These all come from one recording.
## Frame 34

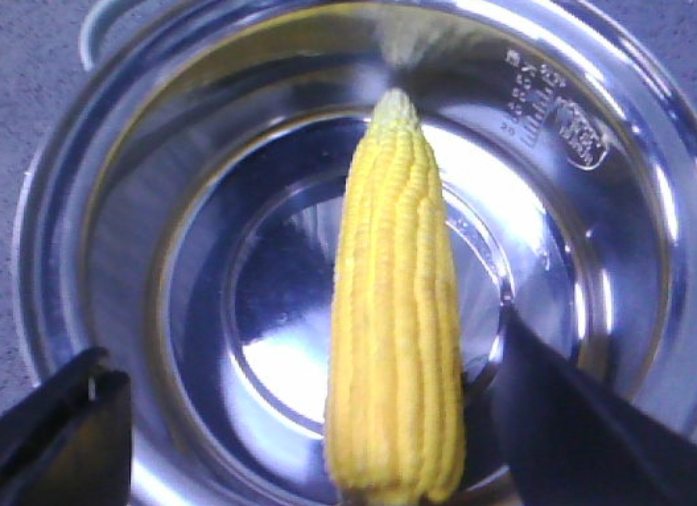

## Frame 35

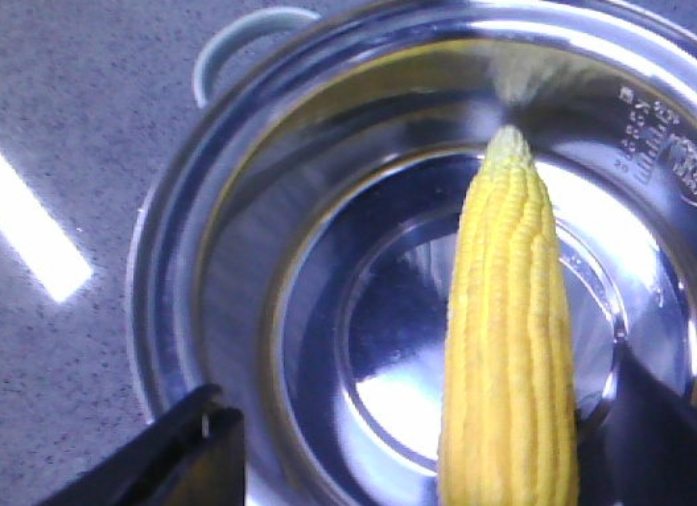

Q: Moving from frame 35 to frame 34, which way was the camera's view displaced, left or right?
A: Right.
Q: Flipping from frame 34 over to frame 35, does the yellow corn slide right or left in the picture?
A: Right.
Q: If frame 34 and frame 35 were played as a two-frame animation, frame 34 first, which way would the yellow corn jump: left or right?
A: Right.
